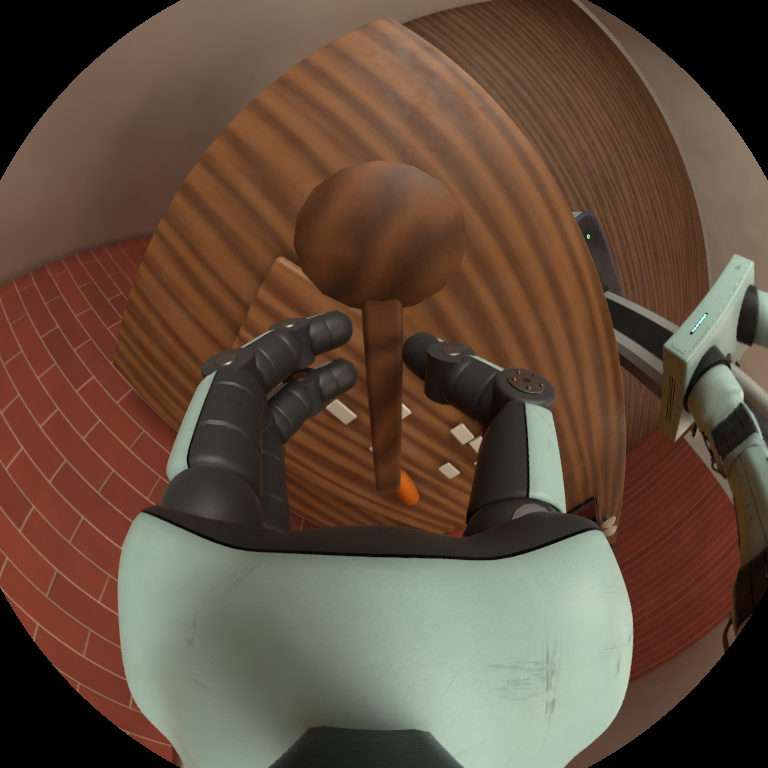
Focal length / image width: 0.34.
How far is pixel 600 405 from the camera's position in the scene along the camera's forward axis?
1.451ft

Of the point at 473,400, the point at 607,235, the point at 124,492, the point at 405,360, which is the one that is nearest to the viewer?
the point at 473,400

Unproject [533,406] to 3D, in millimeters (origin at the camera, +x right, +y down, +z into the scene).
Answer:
(52, 8, 80)

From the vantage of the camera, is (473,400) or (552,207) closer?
(473,400)

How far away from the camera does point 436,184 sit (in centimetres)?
10.9

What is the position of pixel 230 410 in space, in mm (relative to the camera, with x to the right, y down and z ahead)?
(-42, 7, 63)

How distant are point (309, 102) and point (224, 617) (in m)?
0.43

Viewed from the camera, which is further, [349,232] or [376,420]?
[376,420]

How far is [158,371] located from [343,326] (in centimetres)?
50.8

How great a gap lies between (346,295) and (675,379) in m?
0.68

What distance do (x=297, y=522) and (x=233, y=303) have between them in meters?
0.76

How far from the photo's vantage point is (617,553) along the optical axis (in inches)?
54.67

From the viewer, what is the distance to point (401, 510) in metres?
0.58

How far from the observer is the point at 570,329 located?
35.5 centimetres

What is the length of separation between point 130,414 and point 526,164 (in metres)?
1.03

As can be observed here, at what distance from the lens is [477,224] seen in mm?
282

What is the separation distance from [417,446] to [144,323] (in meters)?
0.57

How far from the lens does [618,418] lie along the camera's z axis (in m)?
0.47

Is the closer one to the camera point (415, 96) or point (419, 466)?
point (415, 96)

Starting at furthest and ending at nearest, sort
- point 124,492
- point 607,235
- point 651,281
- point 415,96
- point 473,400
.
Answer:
1. point 651,281
2. point 607,235
3. point 124,492
4. point 415,96
5. point 473,400

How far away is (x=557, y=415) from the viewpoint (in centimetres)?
45.2

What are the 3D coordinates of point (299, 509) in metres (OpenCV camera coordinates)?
(-0.225, 0.334, 0.617)

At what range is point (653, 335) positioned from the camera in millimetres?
577
